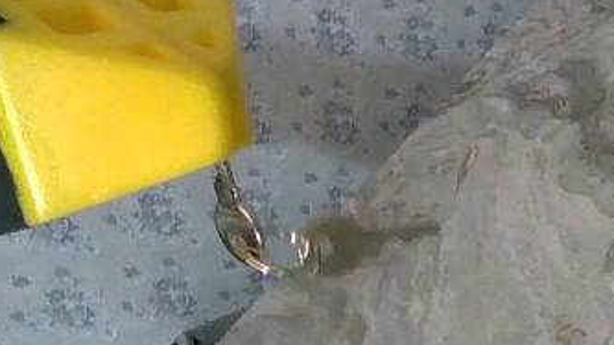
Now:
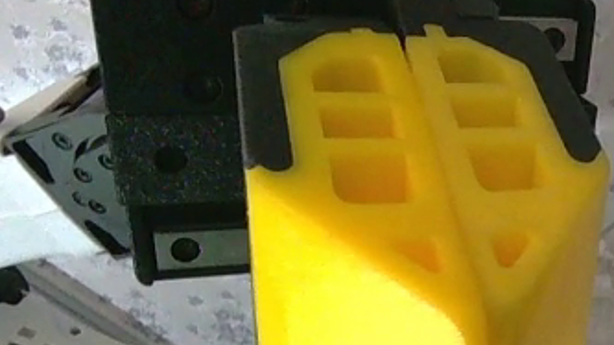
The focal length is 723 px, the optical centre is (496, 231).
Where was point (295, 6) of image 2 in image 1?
moved
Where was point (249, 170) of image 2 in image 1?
moved
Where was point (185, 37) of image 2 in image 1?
moved
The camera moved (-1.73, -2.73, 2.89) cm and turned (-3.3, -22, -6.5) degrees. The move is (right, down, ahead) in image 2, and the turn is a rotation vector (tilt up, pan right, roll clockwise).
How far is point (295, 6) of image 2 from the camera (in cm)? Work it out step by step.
In image 1: it moved, so can't triangulate
Depth ~ 13.3 cm
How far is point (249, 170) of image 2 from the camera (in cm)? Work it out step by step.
In image 1: it moved, so can't triangulate
Depth ~ 8.9 cm
